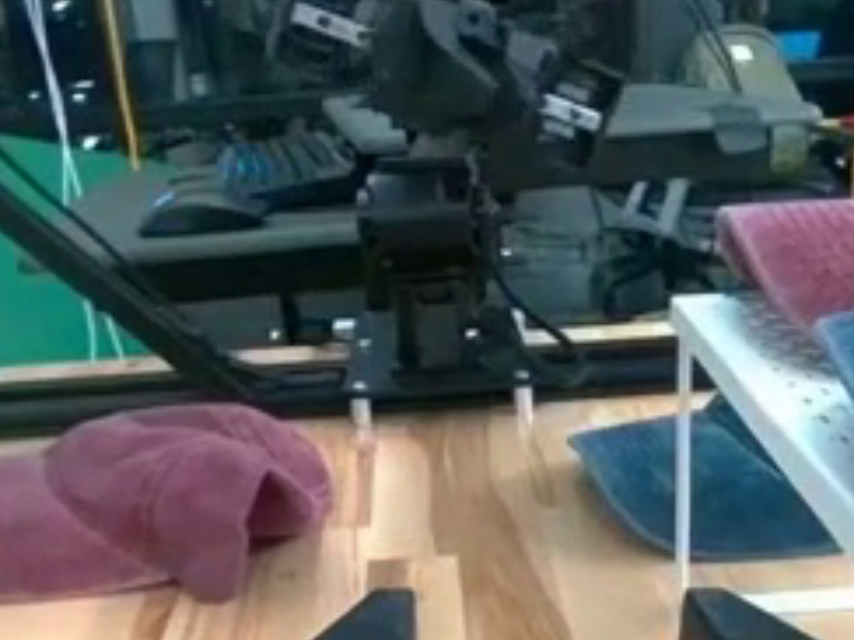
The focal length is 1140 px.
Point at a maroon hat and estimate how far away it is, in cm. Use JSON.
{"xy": [166, 487], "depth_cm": 53.0}
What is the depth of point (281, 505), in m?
0.554
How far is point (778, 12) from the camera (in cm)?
346.8
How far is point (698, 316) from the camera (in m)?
0.416
